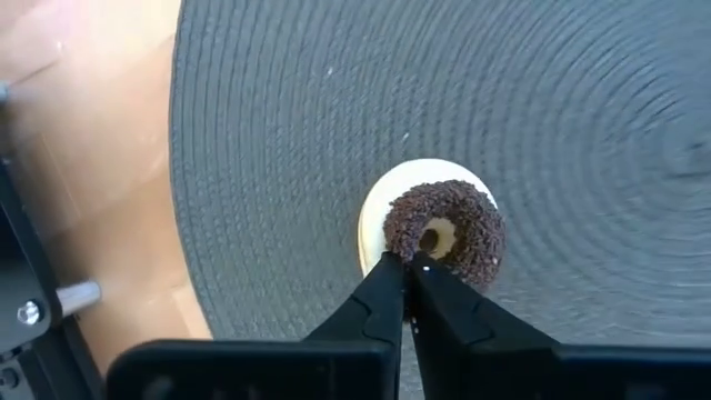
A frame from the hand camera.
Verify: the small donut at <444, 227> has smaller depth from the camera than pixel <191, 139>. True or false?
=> True
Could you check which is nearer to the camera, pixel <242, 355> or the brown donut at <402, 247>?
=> pixel <242, 355>
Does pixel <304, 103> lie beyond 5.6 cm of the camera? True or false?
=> True
